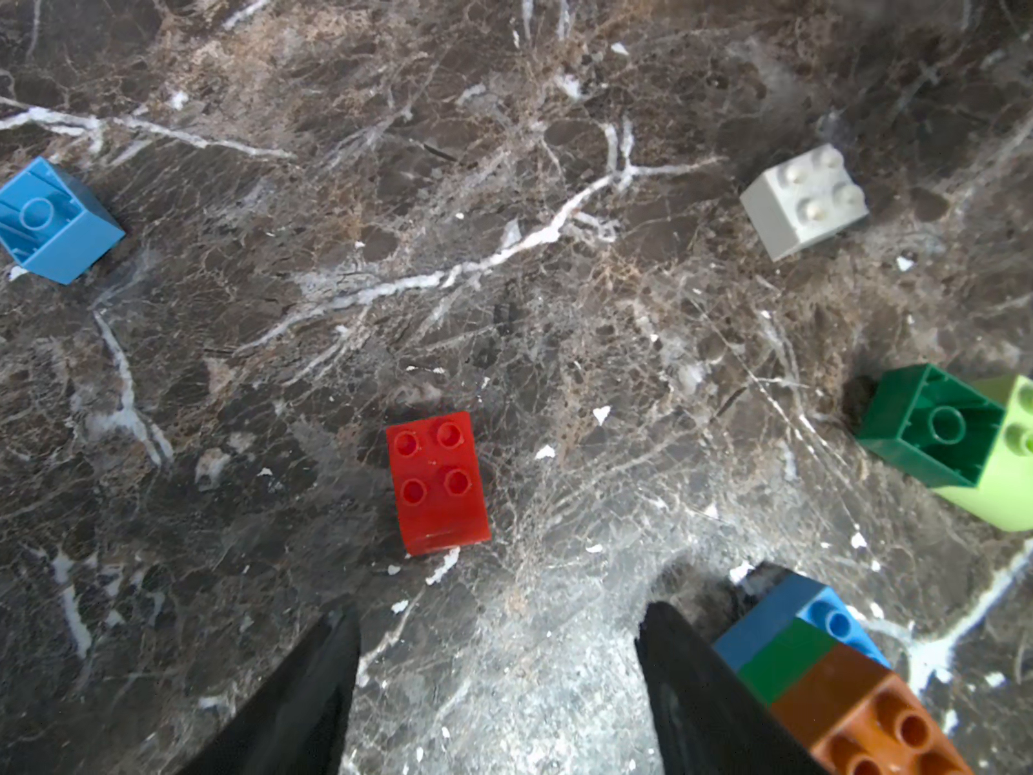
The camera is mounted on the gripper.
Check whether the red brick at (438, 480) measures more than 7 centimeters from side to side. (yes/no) no
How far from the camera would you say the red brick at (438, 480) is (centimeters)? 16 centimeters
